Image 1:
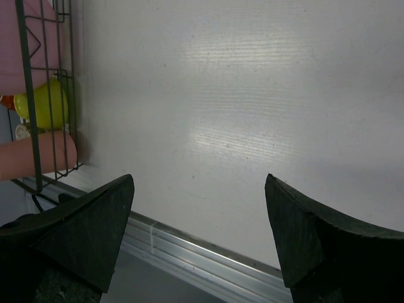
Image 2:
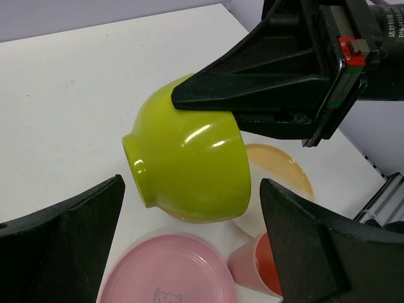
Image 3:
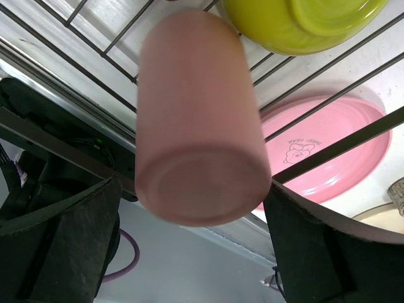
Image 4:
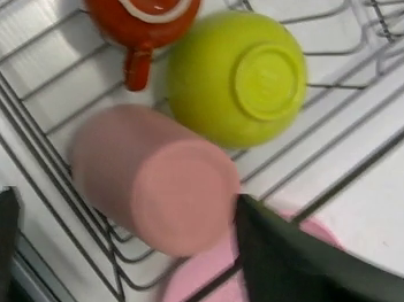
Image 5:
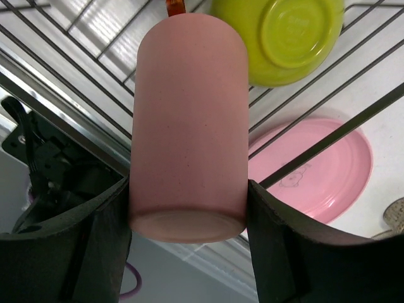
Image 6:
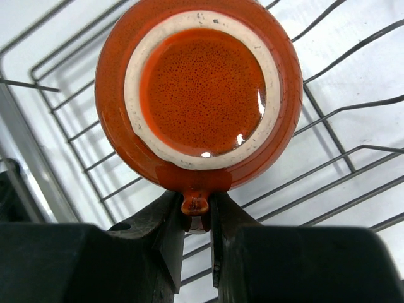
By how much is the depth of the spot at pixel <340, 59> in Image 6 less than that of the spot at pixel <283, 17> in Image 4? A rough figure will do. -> 0.21 metres
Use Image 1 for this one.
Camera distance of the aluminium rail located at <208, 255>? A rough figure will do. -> 0.42 metres
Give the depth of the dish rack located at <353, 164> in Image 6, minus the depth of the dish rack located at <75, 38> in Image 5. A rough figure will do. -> -0.03 metres
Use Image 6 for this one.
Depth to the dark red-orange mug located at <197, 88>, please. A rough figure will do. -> 0.09 metres
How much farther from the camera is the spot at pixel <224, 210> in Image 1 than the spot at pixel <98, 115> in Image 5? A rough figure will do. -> 0.11 metres
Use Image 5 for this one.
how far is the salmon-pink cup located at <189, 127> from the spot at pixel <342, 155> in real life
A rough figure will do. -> 0.29 metres
